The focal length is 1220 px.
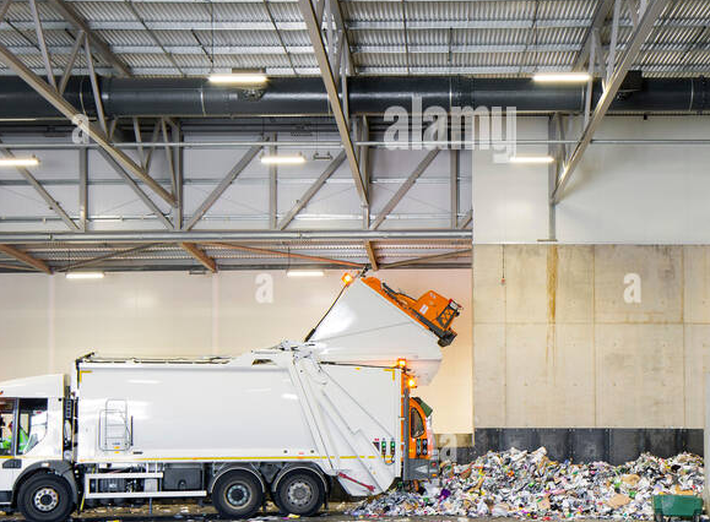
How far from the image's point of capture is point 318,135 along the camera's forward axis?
87.0ft

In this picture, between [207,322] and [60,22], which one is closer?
[60,22]

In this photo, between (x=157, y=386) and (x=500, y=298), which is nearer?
(x=157, y=386)

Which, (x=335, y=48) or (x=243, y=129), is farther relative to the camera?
(x=243, y=129)

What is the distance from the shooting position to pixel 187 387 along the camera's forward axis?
70.2 feet

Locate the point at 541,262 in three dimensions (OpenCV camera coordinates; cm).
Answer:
(395, 4, 2560)

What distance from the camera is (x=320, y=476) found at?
2160 cm

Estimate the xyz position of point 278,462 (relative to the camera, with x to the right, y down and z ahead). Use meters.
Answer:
(-1.30, 3.49, 21.56)

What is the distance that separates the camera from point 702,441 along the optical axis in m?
25.0

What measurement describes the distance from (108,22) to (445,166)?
29.0 feet

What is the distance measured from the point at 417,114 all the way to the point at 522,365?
621cm

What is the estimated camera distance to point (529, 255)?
25626 millimetres

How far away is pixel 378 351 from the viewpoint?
2493cm

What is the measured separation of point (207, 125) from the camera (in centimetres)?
2695

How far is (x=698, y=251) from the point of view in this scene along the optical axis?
83.1 ft

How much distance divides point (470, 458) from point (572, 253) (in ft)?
15.8

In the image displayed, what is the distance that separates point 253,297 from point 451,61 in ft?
35.1

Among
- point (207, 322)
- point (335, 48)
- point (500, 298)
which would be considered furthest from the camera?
point (207, 322)

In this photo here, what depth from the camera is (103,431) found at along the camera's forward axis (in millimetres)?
21348

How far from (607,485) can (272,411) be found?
673 cm

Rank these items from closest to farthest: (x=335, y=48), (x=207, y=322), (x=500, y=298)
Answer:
(x=335, y=48), (x=500, y=298), (x=207, y=322)

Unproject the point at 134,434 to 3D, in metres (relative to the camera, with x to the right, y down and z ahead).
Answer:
(-3.74, 2.94, 21.36)

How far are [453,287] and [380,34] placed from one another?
11.4 metres
